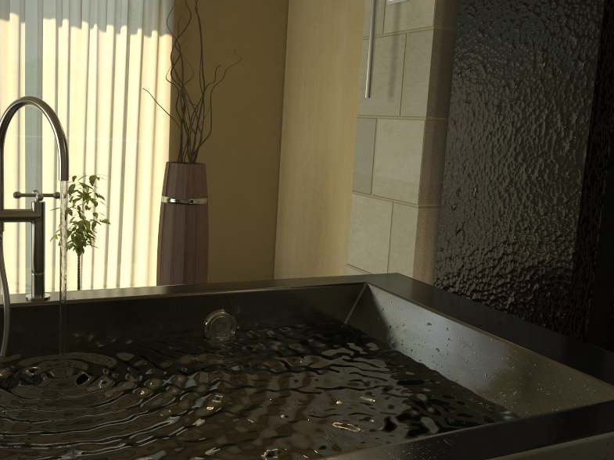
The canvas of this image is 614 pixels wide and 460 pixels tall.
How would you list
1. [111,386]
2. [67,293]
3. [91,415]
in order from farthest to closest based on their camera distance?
[67,293] → [111,386] → [91,415]

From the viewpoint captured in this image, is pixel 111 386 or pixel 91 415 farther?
pixel 111 386

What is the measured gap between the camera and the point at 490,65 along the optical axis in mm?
2156

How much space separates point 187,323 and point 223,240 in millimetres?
2419

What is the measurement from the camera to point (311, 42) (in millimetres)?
3850

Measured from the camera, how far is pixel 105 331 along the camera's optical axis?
1656 millimetres

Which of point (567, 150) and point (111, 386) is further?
point (567, 150)

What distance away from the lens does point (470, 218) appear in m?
2.25

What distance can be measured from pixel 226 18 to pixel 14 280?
184cm

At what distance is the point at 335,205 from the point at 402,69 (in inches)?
47.8

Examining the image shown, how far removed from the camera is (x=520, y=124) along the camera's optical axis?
6.73 ft

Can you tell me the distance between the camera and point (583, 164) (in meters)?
1.85

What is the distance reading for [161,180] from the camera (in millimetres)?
3885

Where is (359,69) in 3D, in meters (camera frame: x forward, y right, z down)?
(3.42, 0.26, -0.79)

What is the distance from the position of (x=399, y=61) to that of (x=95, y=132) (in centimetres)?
185

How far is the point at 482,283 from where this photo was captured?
86.9 inches

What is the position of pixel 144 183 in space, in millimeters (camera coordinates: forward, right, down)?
(3827, -896, -258)

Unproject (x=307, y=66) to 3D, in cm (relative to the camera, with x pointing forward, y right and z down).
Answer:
(389, 0, -92)

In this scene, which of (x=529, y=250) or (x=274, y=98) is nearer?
(x=529, y=250)

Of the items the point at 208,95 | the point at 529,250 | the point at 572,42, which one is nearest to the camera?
the point at 572,42

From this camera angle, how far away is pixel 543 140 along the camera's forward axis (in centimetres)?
197

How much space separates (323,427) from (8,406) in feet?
1.94

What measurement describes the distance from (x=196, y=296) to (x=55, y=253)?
7.18 feet
